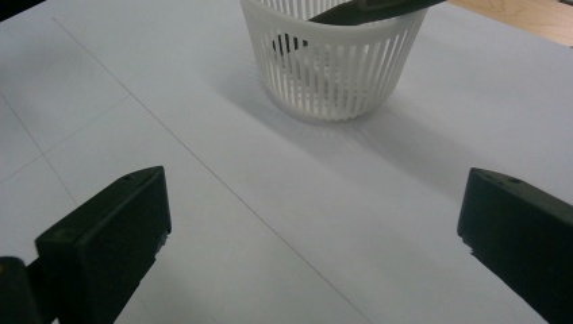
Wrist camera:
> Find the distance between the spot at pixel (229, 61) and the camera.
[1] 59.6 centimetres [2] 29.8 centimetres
[2]
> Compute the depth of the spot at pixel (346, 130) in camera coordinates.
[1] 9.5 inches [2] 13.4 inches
[1]
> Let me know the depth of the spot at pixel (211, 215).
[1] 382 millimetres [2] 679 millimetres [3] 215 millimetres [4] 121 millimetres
[3]
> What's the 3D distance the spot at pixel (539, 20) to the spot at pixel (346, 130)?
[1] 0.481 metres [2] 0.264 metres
[2]
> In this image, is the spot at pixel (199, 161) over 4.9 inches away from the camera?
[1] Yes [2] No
[1]
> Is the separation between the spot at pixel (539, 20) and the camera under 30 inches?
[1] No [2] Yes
[2]
